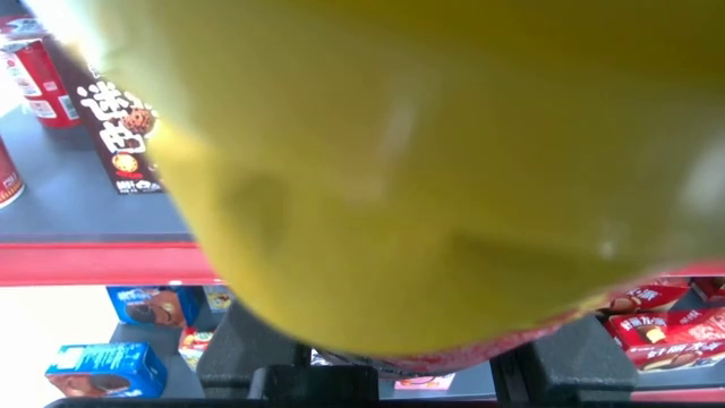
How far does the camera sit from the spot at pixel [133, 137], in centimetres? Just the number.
32.4
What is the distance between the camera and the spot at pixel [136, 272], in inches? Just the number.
12.7
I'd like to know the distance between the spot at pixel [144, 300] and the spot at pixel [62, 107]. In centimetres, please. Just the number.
31.7
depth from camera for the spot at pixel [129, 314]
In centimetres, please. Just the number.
62.3
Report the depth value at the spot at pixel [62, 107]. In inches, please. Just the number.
16.6
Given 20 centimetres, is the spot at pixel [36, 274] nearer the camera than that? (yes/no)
No
